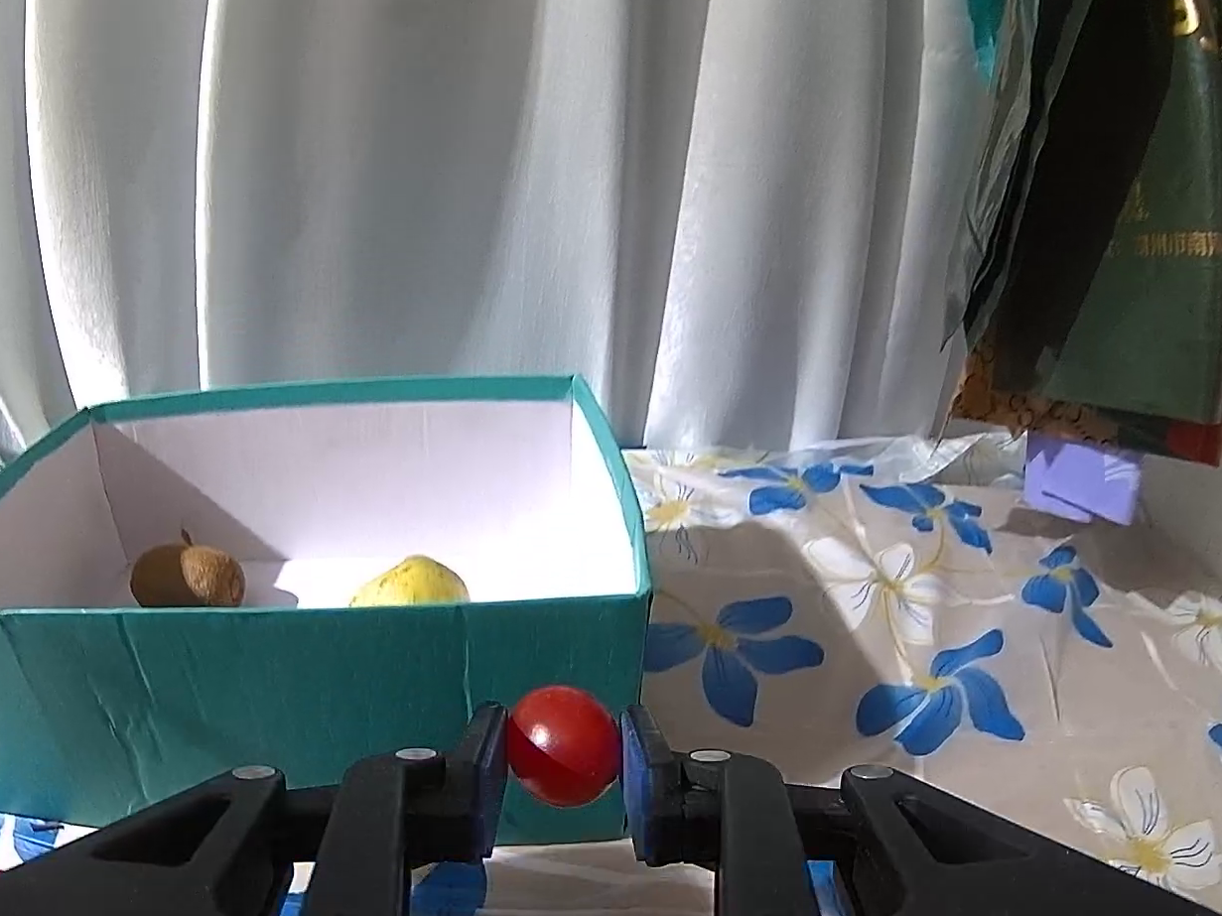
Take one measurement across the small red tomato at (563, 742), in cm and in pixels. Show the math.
Real size: about 2.3 cm
Opposite edges: (563, 685), (563, 807)
Apparent size = 807 - 685 = 122 px
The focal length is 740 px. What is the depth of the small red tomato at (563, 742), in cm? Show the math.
Distance = focal length * real size / apparent size = 740 * 2.3 / 122 = 14.0 cm
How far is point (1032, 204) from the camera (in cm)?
28.8
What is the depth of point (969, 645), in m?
0.348
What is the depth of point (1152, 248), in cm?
23.6
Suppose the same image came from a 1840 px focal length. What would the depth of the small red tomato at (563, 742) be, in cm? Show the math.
Distance = focal length * real size / apparent size = 1840 * 2.3 / 122 = 34.7 cm
